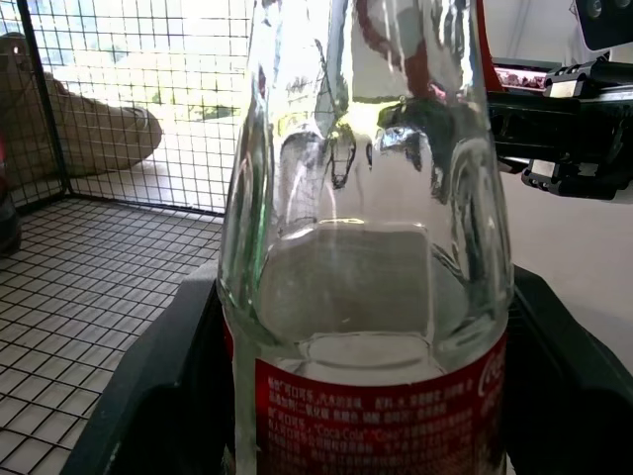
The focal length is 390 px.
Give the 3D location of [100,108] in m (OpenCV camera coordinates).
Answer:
(-0.235, -0.141, 0.417)

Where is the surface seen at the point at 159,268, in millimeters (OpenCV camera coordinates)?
(-109, 21, 269)

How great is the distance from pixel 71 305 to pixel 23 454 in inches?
3.88

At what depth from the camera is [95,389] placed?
0.564 feet

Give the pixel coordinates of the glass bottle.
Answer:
(366, 248)

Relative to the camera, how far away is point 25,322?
0.683 feet

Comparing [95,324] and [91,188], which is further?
[91,188]

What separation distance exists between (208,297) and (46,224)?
0.324 m

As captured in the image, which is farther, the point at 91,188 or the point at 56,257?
the point at 91,188

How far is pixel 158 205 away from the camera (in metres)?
0.366

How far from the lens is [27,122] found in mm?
340

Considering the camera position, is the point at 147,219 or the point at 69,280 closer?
the point at 69,280

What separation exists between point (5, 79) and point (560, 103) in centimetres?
40.2

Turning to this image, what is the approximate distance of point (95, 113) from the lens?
0.413 metres

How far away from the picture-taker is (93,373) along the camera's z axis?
18.0 cm

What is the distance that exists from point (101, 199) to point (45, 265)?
0.434 feet

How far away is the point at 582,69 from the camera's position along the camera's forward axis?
161mm

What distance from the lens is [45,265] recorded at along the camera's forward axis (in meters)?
0.261
